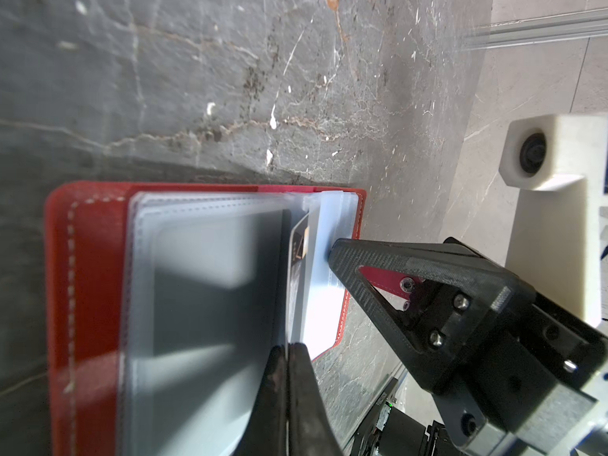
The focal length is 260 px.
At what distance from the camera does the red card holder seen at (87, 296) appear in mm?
55
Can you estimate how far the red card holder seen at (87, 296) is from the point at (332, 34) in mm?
129
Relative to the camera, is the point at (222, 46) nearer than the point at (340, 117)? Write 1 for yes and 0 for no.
1
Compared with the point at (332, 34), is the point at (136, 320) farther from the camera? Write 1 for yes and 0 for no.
0
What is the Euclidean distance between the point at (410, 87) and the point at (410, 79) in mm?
6
